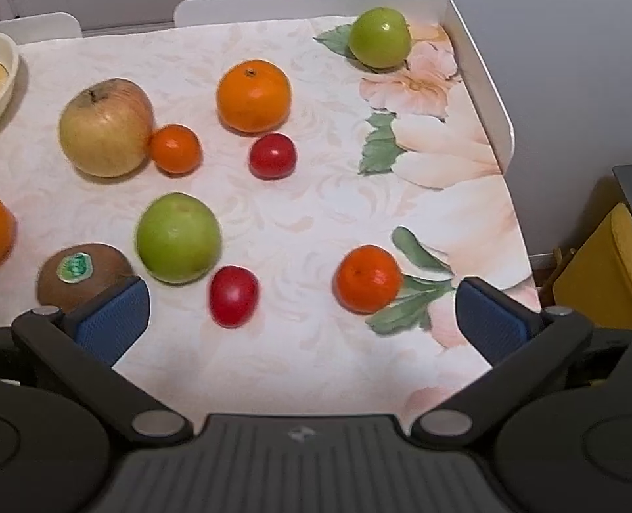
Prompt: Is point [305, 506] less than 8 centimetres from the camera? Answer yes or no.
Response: Yes.

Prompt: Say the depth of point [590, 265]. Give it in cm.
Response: About 80.7 centimetres.

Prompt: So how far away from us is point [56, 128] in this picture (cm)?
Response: About 36.2 centimetres.

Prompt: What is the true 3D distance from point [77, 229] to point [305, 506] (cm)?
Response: About 31.3 centimetres.

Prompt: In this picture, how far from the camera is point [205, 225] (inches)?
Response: About 10.8 inches.

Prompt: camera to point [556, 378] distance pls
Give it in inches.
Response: About 3.0 inches.

